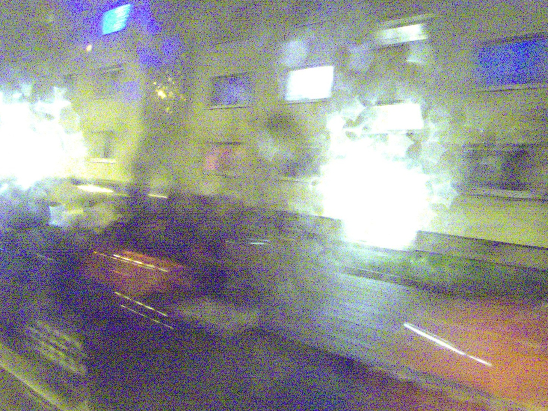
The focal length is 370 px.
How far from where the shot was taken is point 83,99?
1796 cm

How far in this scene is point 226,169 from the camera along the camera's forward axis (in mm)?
13455

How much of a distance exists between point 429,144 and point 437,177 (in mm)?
1004

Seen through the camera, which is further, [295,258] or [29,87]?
[29,87]

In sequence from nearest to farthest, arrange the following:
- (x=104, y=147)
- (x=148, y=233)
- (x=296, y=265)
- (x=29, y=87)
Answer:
1. (x=148, y=233)
2. (x=296, y=265)
3. (x=104, y=147)
4. (x=29, y=87)

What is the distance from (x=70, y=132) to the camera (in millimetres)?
18711

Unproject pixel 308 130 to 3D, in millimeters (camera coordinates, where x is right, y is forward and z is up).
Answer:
(1249, 13390, 2590)

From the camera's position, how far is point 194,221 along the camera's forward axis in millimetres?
3602

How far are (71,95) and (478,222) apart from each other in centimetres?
1976

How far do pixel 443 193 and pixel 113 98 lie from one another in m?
13.8

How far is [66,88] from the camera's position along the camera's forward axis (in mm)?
19918

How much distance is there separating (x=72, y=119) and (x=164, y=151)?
5.93 meters

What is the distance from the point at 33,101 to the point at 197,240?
23275mm

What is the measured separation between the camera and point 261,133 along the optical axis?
1466 cm

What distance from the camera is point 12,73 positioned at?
76.5 feet

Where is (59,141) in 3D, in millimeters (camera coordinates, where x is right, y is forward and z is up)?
(-11173, 19825, 3202)

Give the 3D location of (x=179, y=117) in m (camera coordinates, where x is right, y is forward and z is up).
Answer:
(-4.21, 16.76, 3.77)

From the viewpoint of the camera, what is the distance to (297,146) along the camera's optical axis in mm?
13860

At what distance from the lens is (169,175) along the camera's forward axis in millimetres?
16621

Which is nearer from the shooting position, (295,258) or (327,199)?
(295,258)

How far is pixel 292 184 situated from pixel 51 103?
1465cm

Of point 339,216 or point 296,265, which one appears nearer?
point 296,265

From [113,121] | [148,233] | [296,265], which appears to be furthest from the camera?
[113,121]
